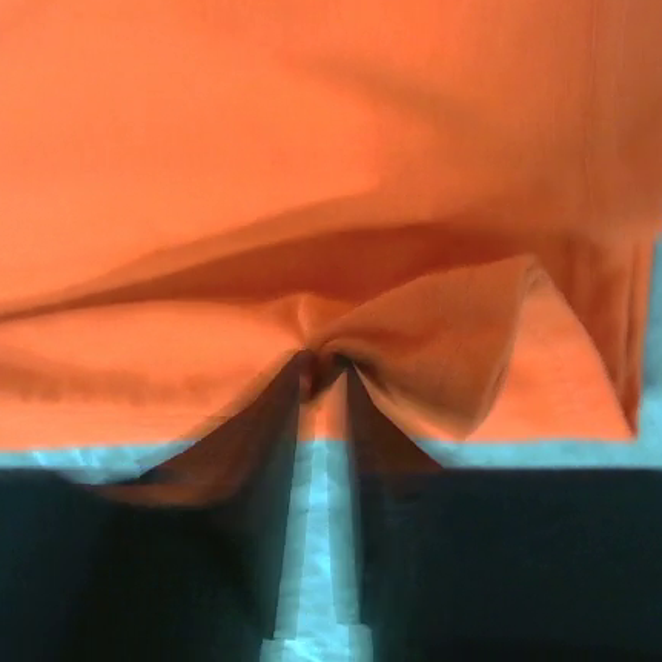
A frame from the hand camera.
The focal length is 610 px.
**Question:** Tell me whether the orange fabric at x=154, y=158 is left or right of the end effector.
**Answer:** left

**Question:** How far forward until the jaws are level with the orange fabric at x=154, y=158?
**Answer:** 7.0 centimeters

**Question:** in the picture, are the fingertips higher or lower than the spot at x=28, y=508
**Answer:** higher

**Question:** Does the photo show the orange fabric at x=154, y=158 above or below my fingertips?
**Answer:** above

